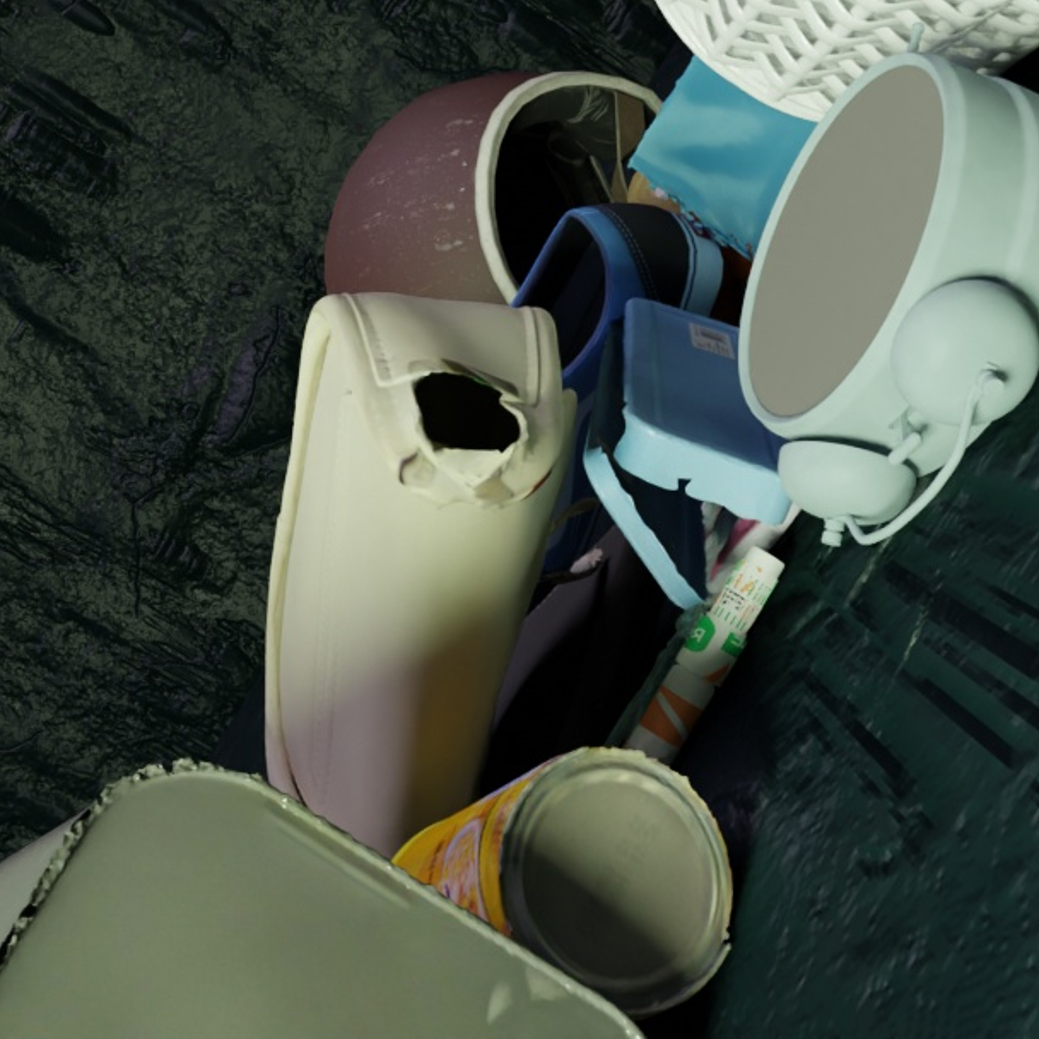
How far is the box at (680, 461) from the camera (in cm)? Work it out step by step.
Edge pixels: (610, 339), (707, 594)
True size ≈ 10.0 cm
Size in the image = √((707 - 610)² + (594 - 339)²) = 273 px
Focal length ≈ 1570 px
Depth = focal length × true size / size in the image = 1570 × 10.0 / 273 = 57.5 cm
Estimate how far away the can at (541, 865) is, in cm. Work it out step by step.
Edge pixels: (427, 826), (694, 996)
True size ≈ 8.5 cm
Size in the image = √((694 - 427)² + (996 - 826)²) = 317 px
Depth = focal length × true size / size in the image = 1570 × 8.5 / 317 = 42.1 cm
